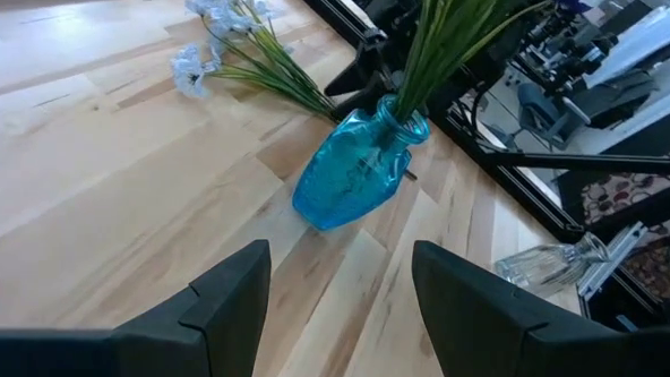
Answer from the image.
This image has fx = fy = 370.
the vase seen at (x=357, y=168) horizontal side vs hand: Right
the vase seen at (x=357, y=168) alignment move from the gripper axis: Right by 2.3 centimeters; down by 2.2 centimeters
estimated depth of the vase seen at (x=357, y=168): 28.4 centimeters
